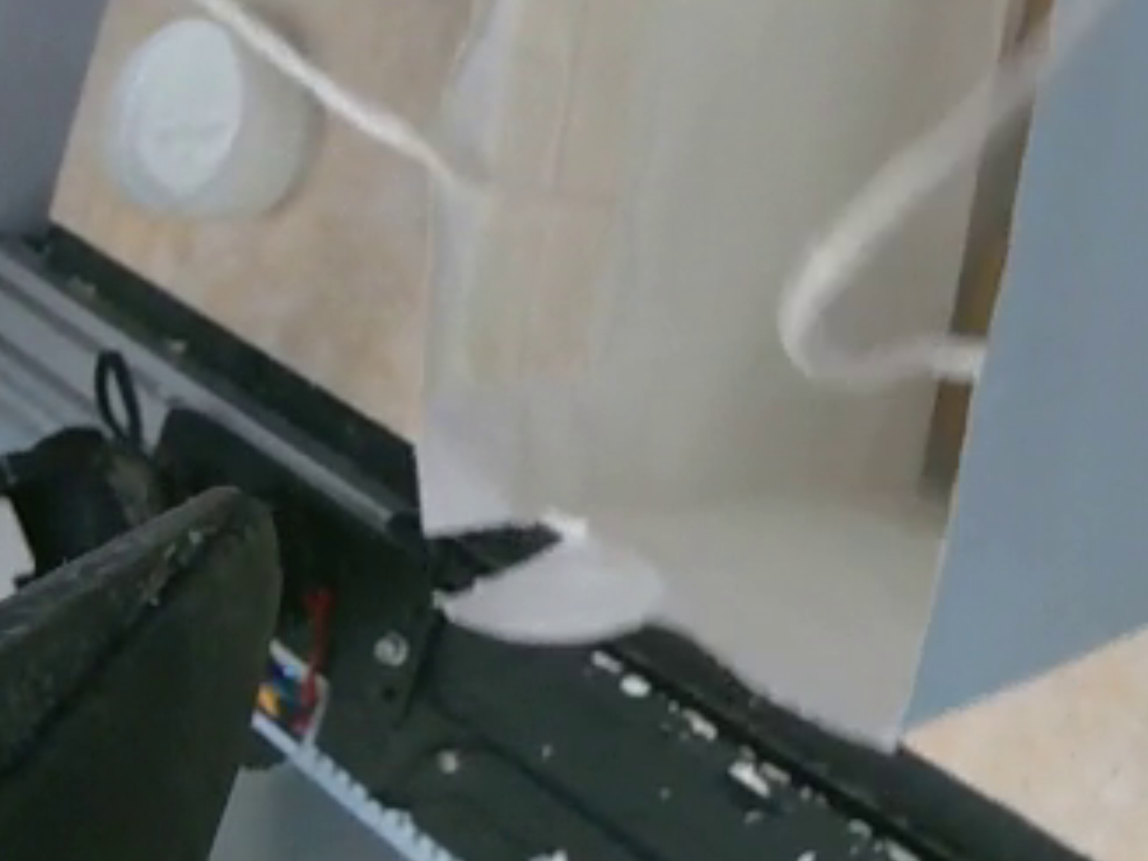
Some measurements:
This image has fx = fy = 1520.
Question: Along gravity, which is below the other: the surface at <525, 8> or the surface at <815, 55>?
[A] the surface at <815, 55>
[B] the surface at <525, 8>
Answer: [A]

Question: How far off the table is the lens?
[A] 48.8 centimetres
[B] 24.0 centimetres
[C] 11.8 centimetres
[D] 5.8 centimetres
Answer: [A]

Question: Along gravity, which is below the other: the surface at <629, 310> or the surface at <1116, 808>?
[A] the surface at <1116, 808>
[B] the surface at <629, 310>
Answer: [A]

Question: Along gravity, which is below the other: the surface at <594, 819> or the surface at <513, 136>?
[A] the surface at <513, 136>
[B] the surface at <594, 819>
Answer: [B]

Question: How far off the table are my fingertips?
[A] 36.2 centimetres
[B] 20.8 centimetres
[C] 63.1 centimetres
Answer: [A]

